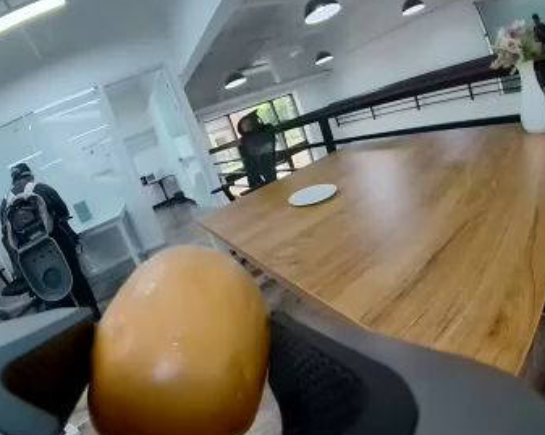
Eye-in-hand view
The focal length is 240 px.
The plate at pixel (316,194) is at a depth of 0.81 m.
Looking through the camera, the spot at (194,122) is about 3.13 m away.
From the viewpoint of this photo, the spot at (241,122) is 2.03 m away.
